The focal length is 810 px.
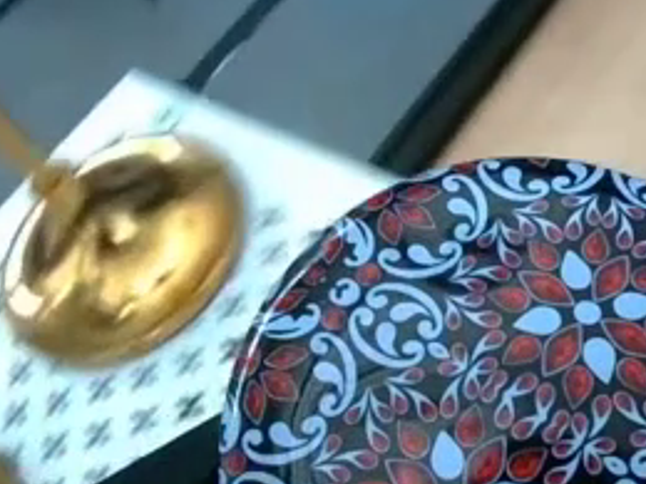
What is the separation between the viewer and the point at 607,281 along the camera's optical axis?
79 millimetres

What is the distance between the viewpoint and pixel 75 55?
7.424 feet

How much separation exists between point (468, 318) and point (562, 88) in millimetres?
354

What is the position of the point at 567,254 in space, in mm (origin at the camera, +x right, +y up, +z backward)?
(25, -1, -81)

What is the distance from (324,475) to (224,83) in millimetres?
1948

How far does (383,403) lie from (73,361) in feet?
0.455

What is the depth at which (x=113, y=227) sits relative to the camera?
0.201 m

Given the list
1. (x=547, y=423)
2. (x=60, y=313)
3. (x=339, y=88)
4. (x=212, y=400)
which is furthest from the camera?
(x=339, y=88)

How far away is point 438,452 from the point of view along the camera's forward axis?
0.075m

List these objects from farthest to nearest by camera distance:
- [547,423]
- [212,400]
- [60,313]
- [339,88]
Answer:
[339,88] → [60,313] → [212,400] → [547,423]

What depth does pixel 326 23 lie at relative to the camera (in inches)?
77.05

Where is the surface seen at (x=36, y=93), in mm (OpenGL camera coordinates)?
(-728, 380, -2224)

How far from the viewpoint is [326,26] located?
1957 mm

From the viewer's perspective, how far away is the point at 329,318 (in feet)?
0.272

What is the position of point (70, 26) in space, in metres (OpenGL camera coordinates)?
(-0.675, 0.585, -2.351)

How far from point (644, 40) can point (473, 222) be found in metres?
0.366

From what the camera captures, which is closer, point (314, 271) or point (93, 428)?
point (314, 271)

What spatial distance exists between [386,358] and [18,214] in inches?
7.29

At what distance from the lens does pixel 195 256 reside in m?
0.198

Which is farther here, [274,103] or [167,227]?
[274,103]

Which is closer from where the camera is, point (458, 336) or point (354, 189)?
point (458, 336)

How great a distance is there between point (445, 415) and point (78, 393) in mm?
141

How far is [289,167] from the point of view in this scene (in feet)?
0.703
